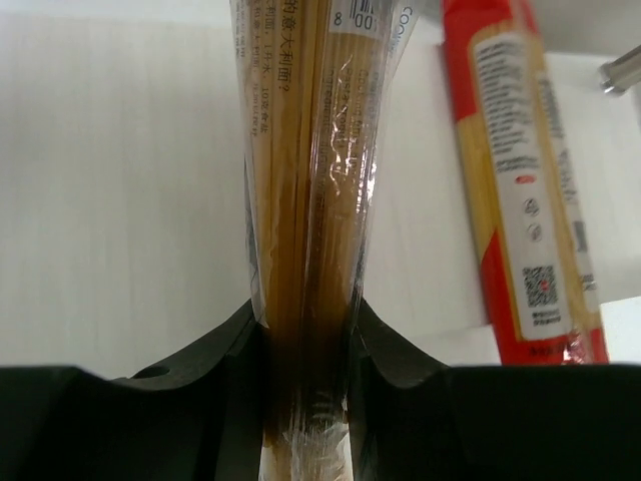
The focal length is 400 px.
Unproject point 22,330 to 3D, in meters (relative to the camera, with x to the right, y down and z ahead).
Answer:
(-0.135, 0.039, 0.177)

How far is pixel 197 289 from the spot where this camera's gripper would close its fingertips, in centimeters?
7.9

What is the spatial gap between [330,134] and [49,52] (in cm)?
19.7

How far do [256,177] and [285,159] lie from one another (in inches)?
0.41

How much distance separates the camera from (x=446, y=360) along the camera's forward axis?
0.989ft

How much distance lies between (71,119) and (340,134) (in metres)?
0.17

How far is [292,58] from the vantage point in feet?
0.29

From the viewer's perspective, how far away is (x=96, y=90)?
207 mm

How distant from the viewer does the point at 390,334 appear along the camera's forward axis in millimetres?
97

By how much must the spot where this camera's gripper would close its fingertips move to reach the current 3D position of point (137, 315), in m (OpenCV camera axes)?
(-0.085, 0.016, 0.042)

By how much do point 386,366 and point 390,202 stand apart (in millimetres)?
178

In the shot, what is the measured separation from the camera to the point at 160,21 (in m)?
0.23

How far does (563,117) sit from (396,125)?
148 mm

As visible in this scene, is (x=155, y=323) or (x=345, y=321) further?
(x=155, y=323)

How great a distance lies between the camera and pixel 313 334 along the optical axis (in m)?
0.10

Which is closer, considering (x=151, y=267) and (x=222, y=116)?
(x=151, y=267)

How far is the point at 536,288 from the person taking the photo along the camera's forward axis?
22.9cm

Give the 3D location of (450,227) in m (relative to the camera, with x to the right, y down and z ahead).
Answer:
(0.082, -0.010, 0.253)

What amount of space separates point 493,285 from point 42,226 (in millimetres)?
246

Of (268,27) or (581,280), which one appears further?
(581,280)

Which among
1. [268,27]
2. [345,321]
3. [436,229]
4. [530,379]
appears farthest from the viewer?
[436,229]

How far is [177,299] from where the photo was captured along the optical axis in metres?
0.20

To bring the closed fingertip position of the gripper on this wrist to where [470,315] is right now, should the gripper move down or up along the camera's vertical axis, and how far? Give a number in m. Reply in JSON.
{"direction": "down", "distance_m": 0.025}

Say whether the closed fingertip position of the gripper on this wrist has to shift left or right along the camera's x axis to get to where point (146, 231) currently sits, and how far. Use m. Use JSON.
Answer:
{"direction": "left", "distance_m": 0.084}

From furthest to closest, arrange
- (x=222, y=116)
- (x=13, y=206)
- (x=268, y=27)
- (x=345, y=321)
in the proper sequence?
(x=222, y=116), (x=13, y=206), (x=345, y=321), (x=268, y=27)

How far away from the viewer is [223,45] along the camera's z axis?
23.3cm

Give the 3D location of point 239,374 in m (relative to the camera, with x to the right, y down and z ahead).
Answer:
(-0.017, 0.028, 0.083)
